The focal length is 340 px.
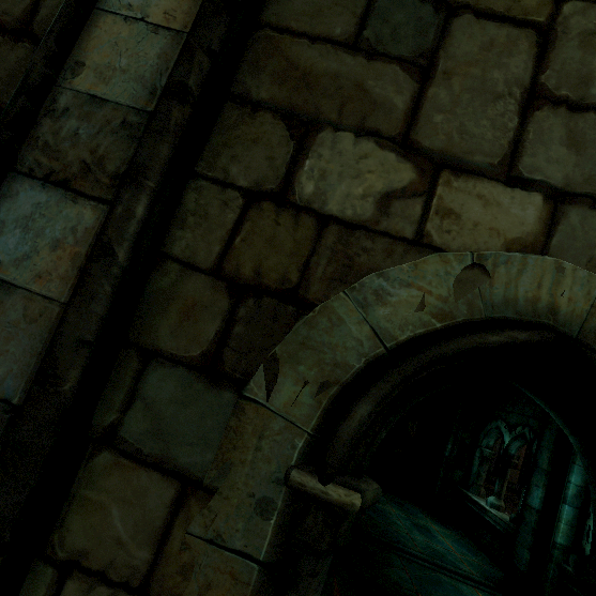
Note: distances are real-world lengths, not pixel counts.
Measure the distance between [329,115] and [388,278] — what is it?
23.0 inches

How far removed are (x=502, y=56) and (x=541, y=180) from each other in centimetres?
46

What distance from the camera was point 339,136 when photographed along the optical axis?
3.79ft

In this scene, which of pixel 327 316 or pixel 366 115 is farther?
pixel 366 115

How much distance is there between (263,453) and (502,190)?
1.07m

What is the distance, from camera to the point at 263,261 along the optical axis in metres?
1.06

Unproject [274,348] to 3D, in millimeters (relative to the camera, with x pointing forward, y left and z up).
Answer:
(1004, 72, -150)

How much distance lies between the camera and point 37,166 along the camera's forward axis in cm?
98

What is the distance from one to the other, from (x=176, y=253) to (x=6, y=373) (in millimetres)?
552

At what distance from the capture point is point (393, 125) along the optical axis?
1.15 meters

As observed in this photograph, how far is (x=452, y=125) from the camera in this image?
1153 millimetres

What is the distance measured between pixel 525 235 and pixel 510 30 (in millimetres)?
717

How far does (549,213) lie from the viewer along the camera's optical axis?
110 cm

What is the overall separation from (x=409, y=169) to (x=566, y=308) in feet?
2.02

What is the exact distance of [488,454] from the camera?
901 centimetres

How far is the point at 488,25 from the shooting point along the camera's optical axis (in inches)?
48.2

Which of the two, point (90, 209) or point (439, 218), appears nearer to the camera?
point (90, 209)

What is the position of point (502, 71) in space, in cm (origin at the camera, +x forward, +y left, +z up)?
(119, -67, 74)

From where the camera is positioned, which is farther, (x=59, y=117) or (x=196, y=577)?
(x=59, y=117)

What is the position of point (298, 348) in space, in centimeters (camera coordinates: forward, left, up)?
(100, 0, -15)

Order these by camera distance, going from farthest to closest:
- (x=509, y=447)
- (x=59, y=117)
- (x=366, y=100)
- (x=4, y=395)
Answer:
(x=509, y=447)
(x=366, y=100)
(x=59, y=117)
(x=4, y=395)

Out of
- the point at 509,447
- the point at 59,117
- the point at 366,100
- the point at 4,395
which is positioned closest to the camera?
the point at 4,395

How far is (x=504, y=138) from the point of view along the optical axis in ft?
3.74
